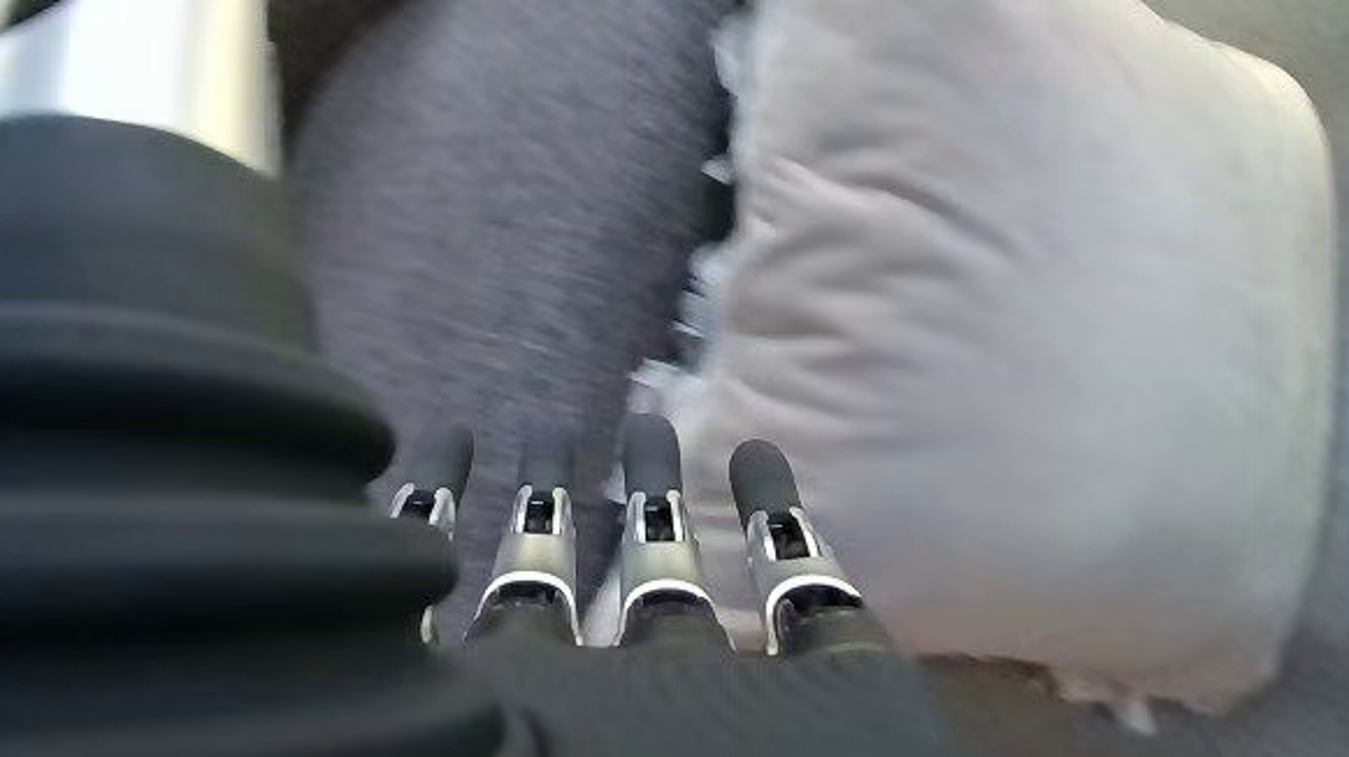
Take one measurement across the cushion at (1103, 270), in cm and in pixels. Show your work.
Physical size ≈ 28.1 cm
Edges: (734, 233), (1332, 294)
Size in the image = √((1332 − 734)² + (294 − 233)²) = 601 px
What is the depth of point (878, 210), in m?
0.29
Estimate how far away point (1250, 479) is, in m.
0.31
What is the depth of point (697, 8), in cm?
35.7
